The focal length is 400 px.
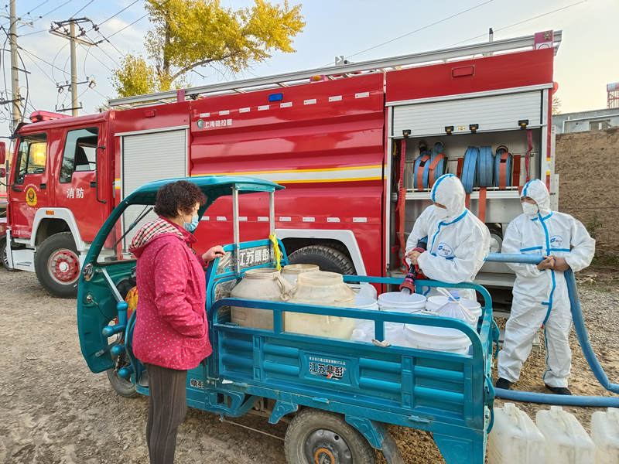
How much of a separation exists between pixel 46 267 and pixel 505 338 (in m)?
6.64

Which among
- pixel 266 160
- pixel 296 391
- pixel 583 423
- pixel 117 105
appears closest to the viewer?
pixel 296 391

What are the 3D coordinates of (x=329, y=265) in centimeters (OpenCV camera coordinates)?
(22, 37, 443)

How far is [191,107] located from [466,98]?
332 cm

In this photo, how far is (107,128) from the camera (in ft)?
19.5

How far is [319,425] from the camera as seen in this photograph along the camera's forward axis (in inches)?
83.7

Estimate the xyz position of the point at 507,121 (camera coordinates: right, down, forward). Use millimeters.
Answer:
(1783, -998, 3607)

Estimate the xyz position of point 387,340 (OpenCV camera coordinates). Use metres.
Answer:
(0.42, 0.58, 2.14)

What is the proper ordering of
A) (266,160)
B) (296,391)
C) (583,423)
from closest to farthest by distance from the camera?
(296,391) < (583,423) < (266,160)

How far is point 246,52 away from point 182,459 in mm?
14268

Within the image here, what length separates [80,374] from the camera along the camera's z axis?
372 cm

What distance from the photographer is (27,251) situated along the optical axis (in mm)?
6871

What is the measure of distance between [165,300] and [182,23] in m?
14.1

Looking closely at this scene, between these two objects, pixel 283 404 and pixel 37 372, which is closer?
pixel 283 404

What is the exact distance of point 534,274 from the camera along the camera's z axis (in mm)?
3256

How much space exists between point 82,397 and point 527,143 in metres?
4.51

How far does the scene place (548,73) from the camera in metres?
3.47

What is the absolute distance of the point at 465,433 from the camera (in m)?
1.78

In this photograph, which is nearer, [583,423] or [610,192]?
[583,423]

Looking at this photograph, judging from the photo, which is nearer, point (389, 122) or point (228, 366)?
point (228, 366)

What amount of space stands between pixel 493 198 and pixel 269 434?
281 cm

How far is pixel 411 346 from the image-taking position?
2037 millimetres

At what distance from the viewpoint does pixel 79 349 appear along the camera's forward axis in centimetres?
430
